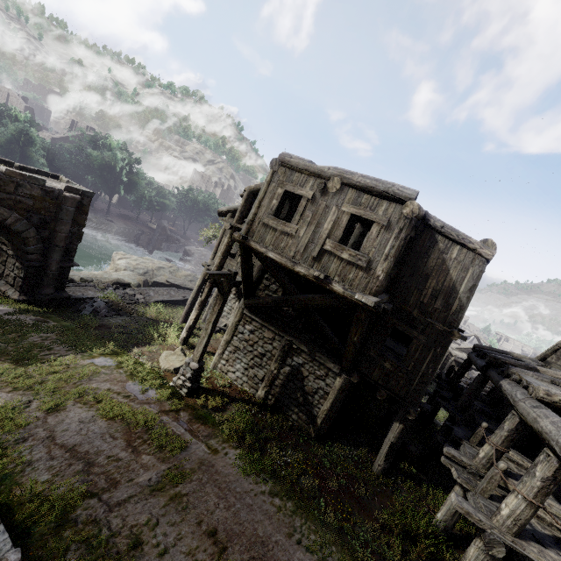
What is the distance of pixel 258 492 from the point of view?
7035mm

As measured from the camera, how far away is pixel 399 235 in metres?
7.36

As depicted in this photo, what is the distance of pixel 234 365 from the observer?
39.0 feet

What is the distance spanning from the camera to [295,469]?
8.44 metres

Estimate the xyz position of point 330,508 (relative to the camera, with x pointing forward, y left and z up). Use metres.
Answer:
(7.41, -1.33, -6.03)

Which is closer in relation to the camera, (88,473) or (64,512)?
(64,512)

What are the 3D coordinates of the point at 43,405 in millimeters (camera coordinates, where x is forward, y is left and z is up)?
(7227, 6109, -3218)

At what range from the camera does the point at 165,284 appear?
25594 mm

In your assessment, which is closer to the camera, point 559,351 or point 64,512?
point 64,512

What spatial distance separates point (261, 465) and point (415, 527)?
14.1 feet

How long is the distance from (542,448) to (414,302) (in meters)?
6.82

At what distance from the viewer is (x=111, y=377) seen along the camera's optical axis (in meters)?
9.19

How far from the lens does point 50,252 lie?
42.4ft

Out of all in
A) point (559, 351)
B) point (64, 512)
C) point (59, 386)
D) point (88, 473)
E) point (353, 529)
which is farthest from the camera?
point (559, 351)

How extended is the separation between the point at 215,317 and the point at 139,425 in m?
3.68

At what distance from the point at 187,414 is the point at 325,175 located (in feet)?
27.8

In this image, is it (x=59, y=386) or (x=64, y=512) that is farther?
(x=59, y=386)

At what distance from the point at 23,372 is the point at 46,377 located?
1.87ft

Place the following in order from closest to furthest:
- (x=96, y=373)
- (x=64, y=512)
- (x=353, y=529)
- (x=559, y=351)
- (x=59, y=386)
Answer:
(x=64, y=512) → (x=353, y=529) → (x=59, y=386) → (x=96, y=373) → (x=559, y=351)

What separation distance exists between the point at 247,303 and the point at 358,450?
6891mm

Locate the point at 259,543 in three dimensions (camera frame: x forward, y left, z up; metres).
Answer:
(5.89, 0.45, -5.52)

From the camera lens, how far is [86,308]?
14.7 metres

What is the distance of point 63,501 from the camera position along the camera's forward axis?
17.3ft
